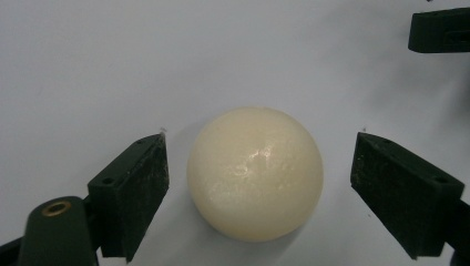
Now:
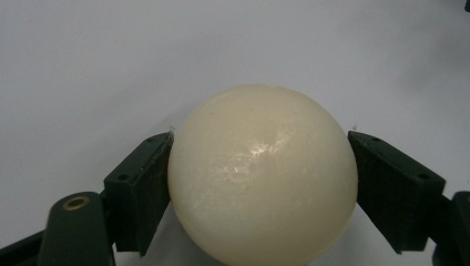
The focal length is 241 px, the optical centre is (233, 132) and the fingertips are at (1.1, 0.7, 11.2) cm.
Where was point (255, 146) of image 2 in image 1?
[250, 151]
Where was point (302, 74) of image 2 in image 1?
[285, 97]
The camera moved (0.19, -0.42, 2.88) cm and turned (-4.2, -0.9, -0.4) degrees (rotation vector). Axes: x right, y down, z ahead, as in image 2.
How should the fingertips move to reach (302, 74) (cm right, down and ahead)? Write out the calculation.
Same point in image 1: (285, 97)
Lens distortion: small, but the point shifts too little to triangulate reliably
Depth by eye ≈ 13.8 cm
Right of the camera = (x - centre x) · depth / focal length = (302 - 233) · 13.8 / 241 = 4.0 cm
Down from the camera = (y - centre y) · depth / focal length = (74 - 132) · 13.8 / 241 = -3.3 cm
Offset = (right, down, depth) - fingertips = (4.0, -3.3, 13.8) - (1.1, 0.7, 11.2) = (2.9, -4.0, 2.6) cm
Would the fingertips close on that exact spot? no
